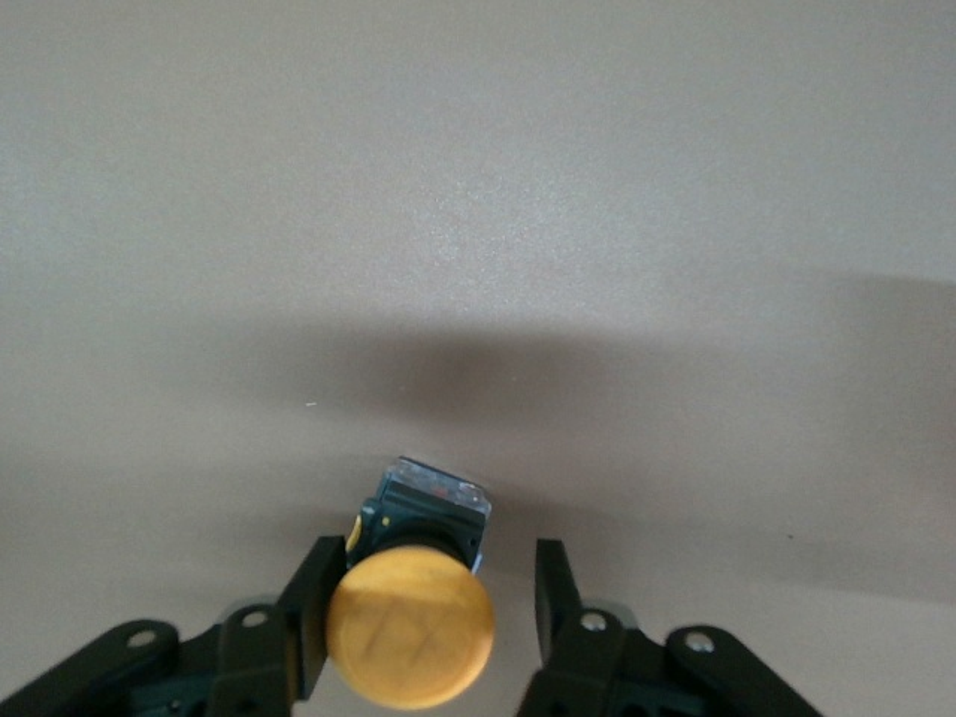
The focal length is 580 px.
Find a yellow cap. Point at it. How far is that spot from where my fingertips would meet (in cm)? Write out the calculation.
Where the fingertips would meet: pixel (443, 571), depth: about 16.4 cm
Yellow cap: pixel (410, 626), depth: about 12.2 cm
Forward = object depth - fingertip depth = 12.2 - 16.4 = -4.2 cm
Right of the fingertips: about -0.4 cm
Down from the fingertips: about -0.3 cm
Distance = sqrt(forward^2 + right^2 + down^2) = sqrt((-4.2)^2 + (-0.4)^2 + (-0.3)^2) = 4.2 cm
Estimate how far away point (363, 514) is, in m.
0.17
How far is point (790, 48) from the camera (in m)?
0.19
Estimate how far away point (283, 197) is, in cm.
19.8
